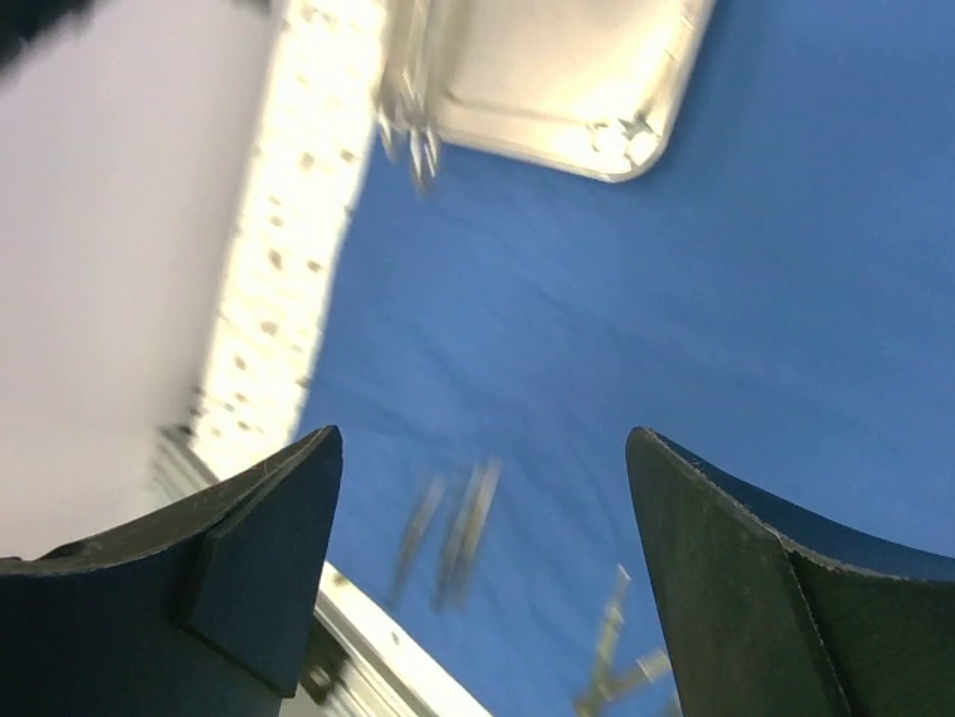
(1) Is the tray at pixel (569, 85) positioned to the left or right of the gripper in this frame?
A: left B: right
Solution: B: right
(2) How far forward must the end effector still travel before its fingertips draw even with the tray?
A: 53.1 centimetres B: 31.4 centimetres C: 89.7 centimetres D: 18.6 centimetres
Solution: B: 31.4 centimetres
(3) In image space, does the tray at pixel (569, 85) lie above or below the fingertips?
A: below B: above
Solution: B: above
